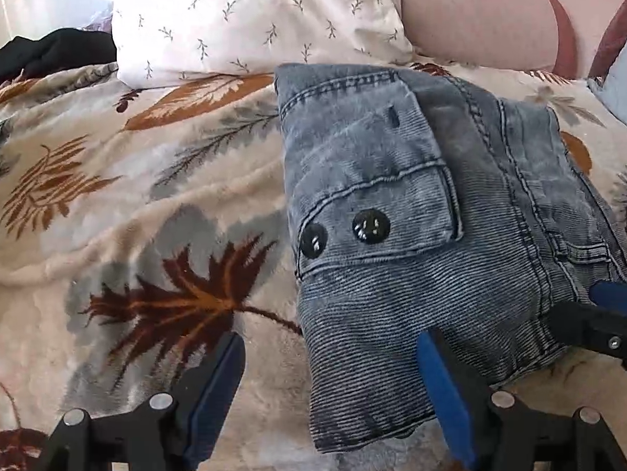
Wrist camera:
Prompt: In this image, which is closer: the black button at pixel 372,226 or the leaf-print blanket at pixel 124,228?
Response: the black button

Prompt: Let me check the distance from the black button at pixel 372,226 to the leaf-print blanket at pixel 124,228. No need to be exact. Spell it out.
Response: fifteen centimetres

